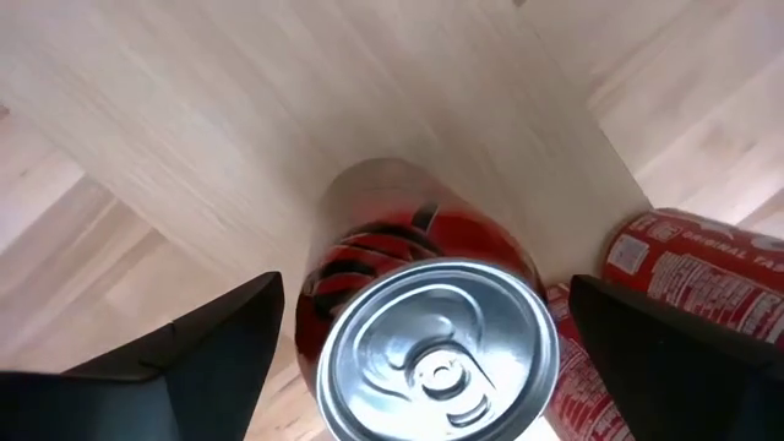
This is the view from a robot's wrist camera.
[request] Does the silver can lie closer than 50 mm to the tips of the claw?
[reply] Yes.
